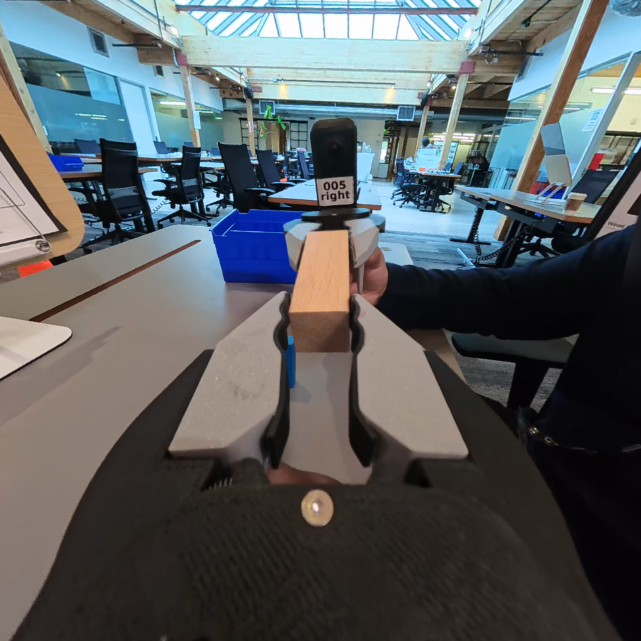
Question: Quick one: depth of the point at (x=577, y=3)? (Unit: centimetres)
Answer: Approximately 390.4cm

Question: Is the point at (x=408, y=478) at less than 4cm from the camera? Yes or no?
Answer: No

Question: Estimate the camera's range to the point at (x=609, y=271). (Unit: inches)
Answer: Approximately 12.7in

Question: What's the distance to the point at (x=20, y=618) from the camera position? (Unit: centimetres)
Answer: Approximately 14.6cm

